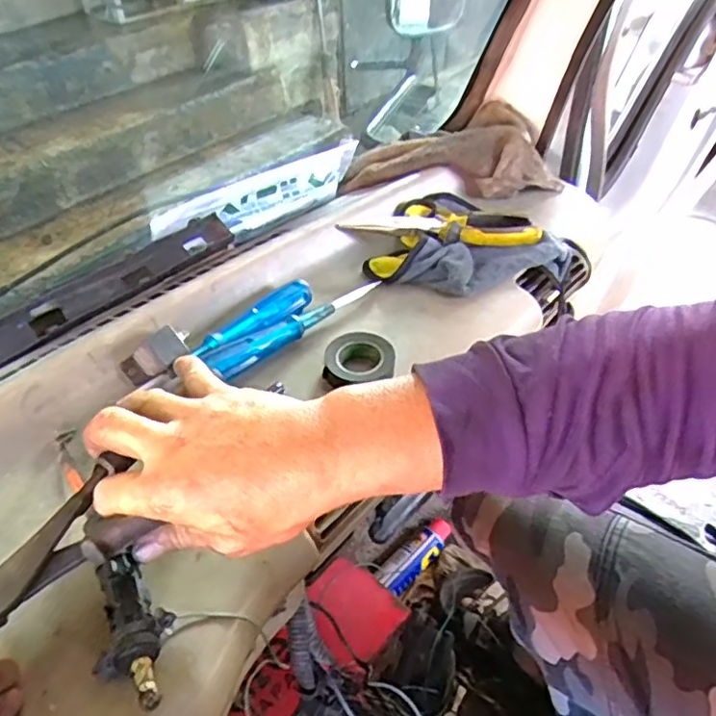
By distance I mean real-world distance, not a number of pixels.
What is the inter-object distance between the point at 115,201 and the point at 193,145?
0.312m

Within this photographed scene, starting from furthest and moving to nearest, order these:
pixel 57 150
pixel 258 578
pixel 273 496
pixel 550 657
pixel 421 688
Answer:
pixel 57 150 > pixel 421 688 > pixel 550 657 > pixel 258 578 > pixel 273 496

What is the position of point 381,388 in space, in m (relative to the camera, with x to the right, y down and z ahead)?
(0.013, 0.017, 0.338)

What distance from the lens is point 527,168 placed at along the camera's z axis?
669 millimetres

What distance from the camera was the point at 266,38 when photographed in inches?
75.28

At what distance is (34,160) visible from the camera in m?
1.826

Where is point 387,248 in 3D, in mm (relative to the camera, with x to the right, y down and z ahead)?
(29, -107, 603)

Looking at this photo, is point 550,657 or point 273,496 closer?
point 273,496

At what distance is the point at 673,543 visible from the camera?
477 mm

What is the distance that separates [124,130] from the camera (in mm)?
1870

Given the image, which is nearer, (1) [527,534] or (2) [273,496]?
(2) [273,496]

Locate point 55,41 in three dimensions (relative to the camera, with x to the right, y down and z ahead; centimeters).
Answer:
(-96.4, -100.7, 196.7)

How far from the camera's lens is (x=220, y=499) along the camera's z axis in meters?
0.319

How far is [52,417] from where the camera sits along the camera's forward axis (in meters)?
0.449

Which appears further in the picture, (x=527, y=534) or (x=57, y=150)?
(x=57, y=150)

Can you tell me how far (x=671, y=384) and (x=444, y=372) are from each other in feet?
0.371

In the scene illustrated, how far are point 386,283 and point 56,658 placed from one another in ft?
1.251

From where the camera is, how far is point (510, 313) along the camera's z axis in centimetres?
56.9

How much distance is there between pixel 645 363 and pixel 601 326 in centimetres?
3.0

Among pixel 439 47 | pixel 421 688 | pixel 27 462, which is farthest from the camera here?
pixel 439 47

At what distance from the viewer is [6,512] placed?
0.410m

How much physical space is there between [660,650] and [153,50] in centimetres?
202.4

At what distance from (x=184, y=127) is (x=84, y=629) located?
1.877 meters
